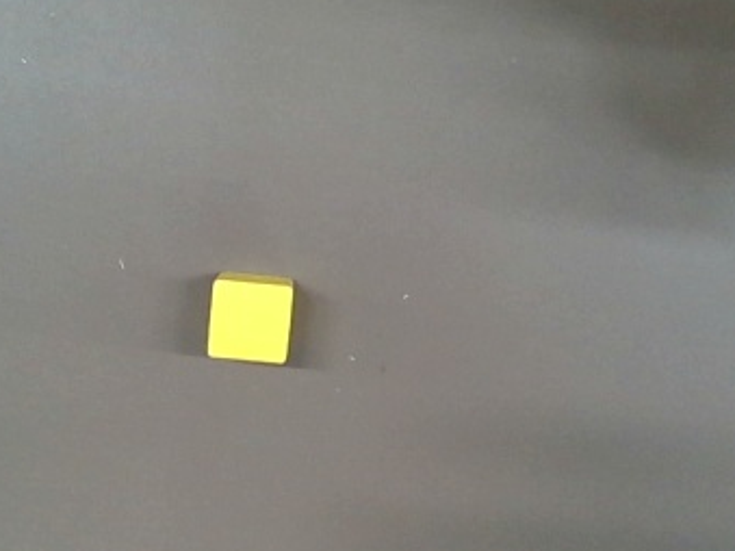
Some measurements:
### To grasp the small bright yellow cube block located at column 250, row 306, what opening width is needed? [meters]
Approximately 0.050 meters.

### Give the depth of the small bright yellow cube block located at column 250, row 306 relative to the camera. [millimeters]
Estimated at 520 millimeters.

